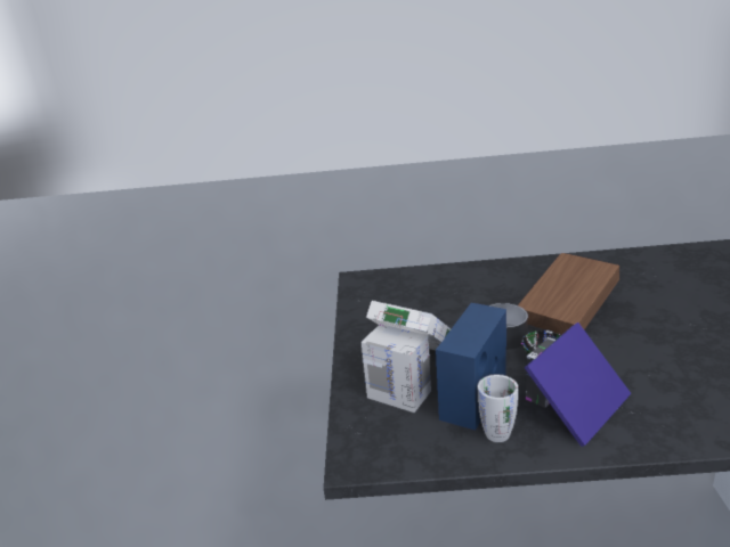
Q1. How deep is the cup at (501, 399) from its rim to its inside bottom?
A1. Around 10.1cm.

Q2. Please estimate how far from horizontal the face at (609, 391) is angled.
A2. Around 45 degrees.

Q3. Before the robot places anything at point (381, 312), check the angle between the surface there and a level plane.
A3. Around 46 degrees.

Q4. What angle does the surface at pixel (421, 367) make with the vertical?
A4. Around 0 degrees.

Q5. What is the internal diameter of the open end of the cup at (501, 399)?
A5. Around 5.8cm.

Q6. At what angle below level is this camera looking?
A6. Around 27 degrees.

